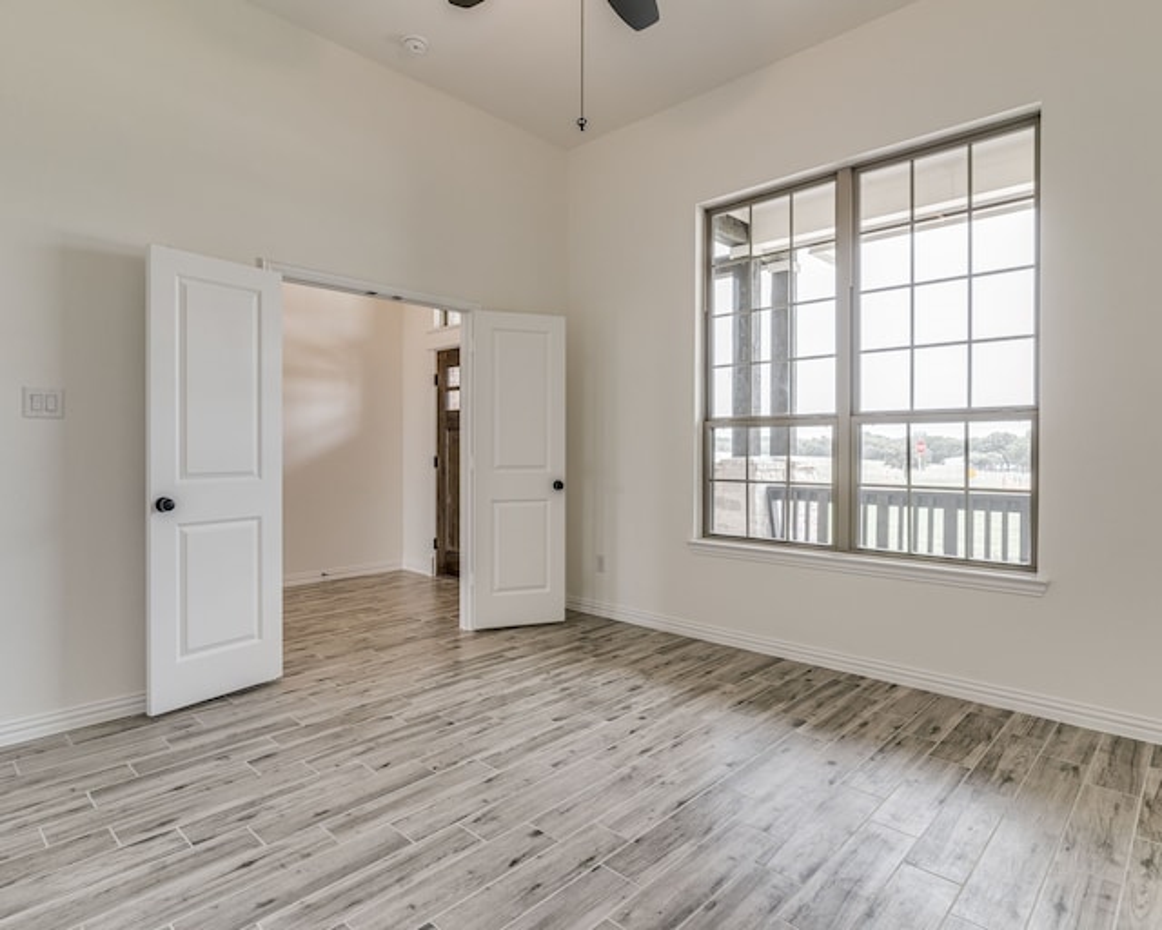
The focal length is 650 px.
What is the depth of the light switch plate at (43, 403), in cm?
279.5
